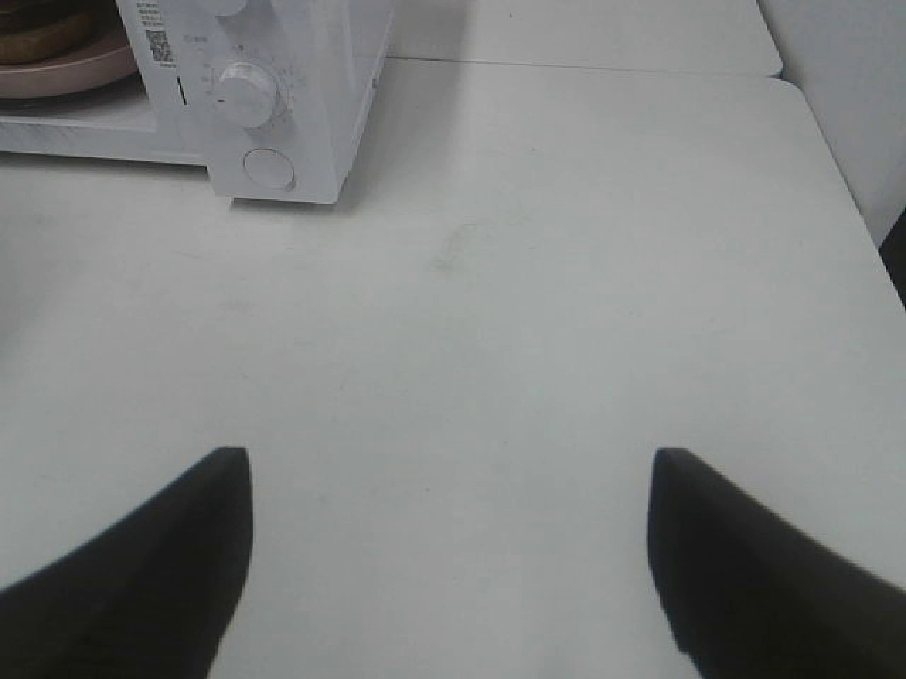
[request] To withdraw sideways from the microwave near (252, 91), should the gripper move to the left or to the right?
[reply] right
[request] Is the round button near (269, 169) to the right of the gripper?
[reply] no
